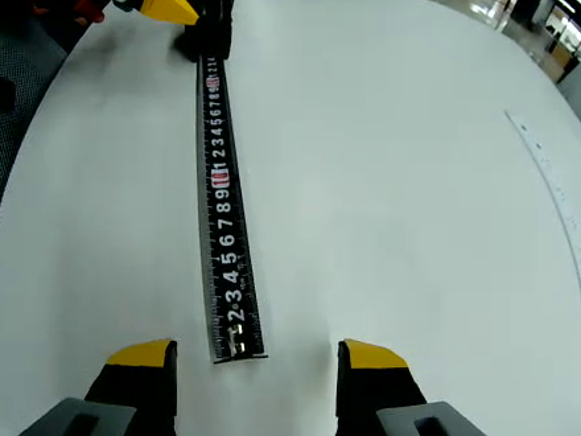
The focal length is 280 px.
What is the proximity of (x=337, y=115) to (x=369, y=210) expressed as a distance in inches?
3.36

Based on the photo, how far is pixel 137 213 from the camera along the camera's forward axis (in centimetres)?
15.7

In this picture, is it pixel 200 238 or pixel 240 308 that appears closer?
pixel 240 308

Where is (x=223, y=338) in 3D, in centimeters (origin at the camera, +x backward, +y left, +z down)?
(-12.7, 3.2, 6.1)

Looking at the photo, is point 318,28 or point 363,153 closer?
point 363,153

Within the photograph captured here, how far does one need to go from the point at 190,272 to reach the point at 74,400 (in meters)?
0.102

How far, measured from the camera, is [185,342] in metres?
0.132

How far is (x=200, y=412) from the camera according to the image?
116 mm

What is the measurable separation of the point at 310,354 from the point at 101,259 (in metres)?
0.135

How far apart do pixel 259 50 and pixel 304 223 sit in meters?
0.188

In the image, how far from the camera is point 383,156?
0.667 feet

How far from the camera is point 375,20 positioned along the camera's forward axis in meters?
0.319

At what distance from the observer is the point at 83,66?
213 mm

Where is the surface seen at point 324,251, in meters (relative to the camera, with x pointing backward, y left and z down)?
(-0.165, -0.020, 0.020)

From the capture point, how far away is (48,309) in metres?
0.119

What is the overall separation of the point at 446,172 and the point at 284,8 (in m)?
0.287

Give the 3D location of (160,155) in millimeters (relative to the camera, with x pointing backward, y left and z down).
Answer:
(-177, 90, -44)

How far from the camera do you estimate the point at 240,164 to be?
18.2 cm

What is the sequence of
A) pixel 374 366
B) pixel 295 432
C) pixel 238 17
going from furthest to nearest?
pixel 238 17 > pixel 295 432 > pixel 374 366

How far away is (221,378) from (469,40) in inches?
24.60

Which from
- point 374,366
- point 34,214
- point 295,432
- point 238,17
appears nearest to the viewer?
point 374,366

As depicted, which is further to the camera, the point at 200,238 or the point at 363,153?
the point at 363,153

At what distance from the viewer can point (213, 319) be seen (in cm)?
13.4
